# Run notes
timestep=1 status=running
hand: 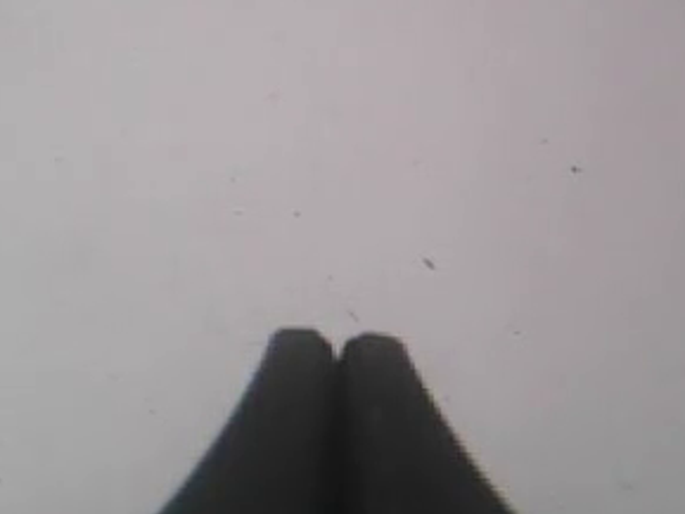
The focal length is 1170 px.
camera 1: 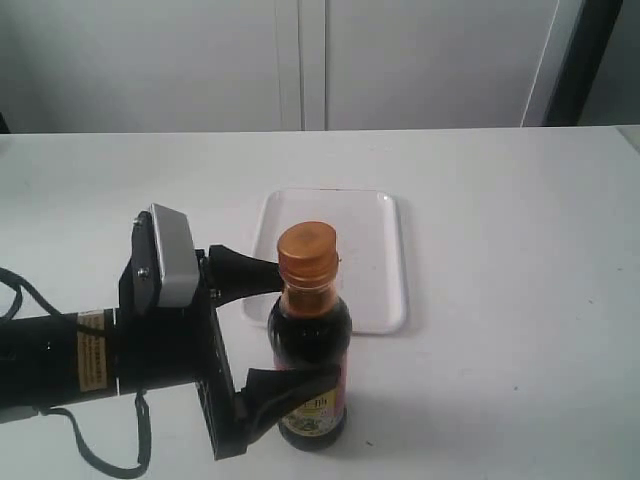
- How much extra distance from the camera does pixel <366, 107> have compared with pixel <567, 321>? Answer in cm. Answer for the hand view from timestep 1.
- 7.9 cm.
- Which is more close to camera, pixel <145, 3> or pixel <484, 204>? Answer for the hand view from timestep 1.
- Pixel <484, 204>.
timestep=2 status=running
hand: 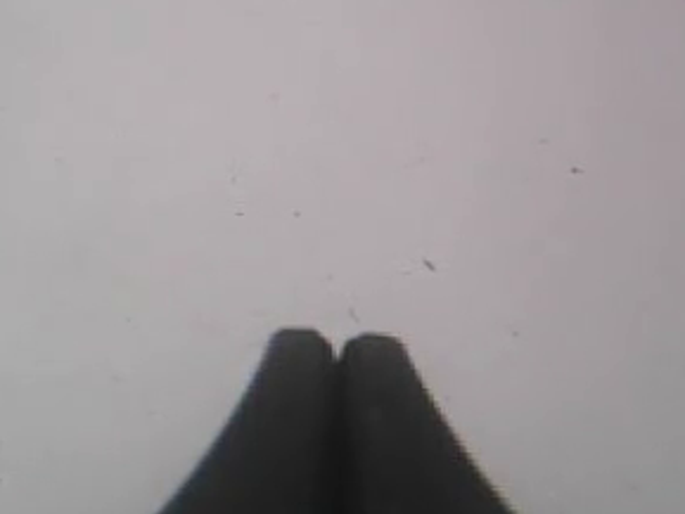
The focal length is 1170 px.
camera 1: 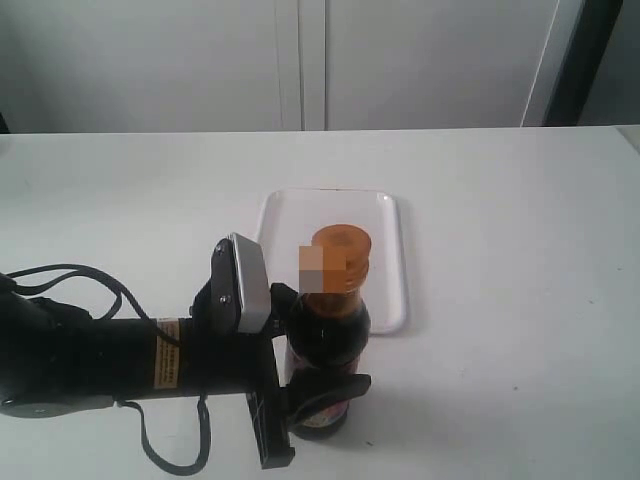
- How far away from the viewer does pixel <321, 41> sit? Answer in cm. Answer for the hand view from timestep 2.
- 48.1 cm.
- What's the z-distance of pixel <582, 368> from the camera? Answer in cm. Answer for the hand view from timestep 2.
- 35.2 cm.
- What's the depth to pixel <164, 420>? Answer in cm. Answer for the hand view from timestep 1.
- 32.6 cm.
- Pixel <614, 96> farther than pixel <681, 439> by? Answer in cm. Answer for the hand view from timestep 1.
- 12.9 cm.
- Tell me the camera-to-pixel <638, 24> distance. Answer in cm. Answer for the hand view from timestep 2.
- 51.0 cm.
